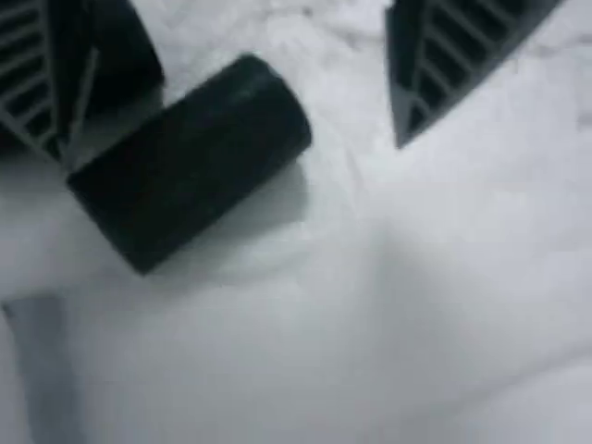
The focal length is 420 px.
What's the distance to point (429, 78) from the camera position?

Roughly 7.6 cm.

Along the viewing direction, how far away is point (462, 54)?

About 7.0 cm.

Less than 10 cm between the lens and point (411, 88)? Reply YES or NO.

YES.

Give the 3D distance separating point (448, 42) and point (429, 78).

About 0.8 cm, straight-line.

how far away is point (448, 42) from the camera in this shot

Around 7.0 cm.

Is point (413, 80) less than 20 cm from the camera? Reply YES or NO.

YES.

